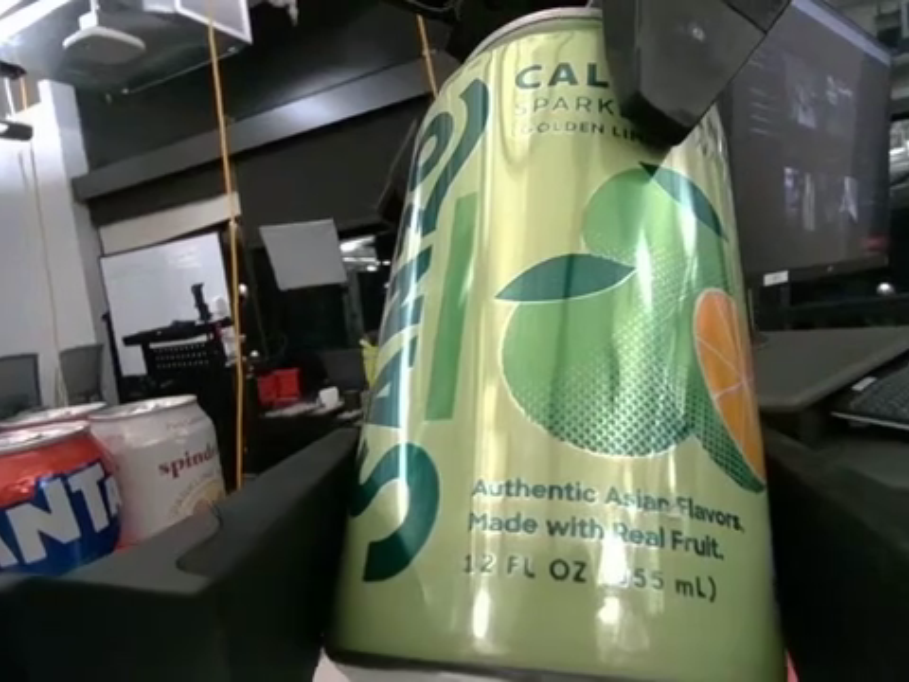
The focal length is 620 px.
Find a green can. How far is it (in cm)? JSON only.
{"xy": [559, 542], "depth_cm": 6.8}
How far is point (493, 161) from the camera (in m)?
0.093
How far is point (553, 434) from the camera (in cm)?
7.3
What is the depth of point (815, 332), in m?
1.117
